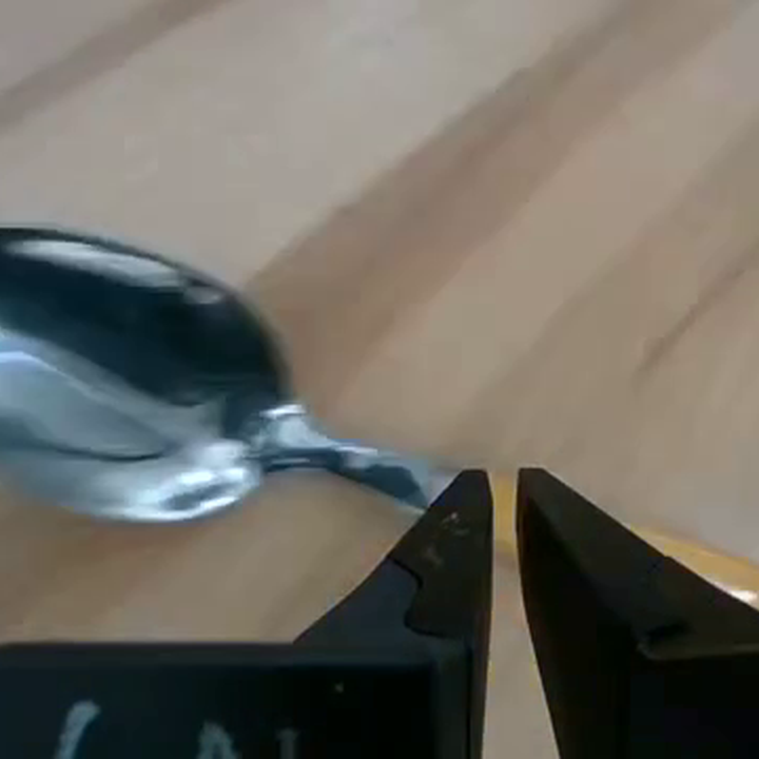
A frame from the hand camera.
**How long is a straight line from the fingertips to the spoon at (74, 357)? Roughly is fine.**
Close to 3 inches.

